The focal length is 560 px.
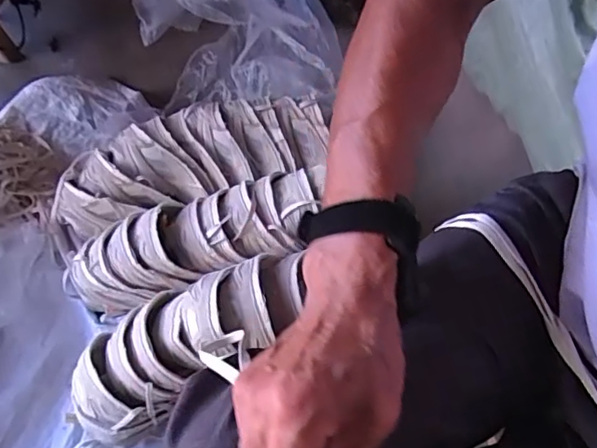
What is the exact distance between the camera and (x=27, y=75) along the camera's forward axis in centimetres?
118.1

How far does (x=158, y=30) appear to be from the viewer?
1.186m

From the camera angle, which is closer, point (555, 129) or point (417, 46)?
point (417, 46)

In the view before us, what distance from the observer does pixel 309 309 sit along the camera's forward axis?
307 millimetres

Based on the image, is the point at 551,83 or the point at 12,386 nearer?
the point at 551,83

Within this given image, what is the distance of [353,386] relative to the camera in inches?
10.32

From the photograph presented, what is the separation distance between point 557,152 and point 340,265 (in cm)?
65.2

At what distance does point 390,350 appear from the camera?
281 mm

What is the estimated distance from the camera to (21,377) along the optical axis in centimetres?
92.5

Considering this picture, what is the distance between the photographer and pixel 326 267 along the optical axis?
1.026 feet

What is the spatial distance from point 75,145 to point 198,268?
0.429m

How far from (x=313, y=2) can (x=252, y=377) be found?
41.02 inches

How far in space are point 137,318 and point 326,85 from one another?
55.5 cm

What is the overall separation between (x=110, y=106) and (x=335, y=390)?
982mm

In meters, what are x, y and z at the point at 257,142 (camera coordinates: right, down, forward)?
(-0.065, -0.132, 0.921)

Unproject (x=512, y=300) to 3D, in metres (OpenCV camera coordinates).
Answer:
(0.151, 0.054, 0.381)

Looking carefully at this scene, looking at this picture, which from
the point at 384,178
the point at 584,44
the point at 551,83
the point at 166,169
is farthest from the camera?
the point at 166,169

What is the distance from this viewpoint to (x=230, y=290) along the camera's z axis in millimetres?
726

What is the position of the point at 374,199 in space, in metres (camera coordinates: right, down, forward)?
(0.044, -0.013, 0.316)

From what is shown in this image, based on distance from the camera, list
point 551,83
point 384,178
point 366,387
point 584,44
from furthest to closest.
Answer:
point 551,83 → point 584,44 → point 384,178 → point 366,387

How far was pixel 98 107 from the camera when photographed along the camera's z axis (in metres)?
1.109

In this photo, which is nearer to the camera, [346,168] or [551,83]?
[346,168]

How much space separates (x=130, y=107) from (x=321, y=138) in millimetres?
372
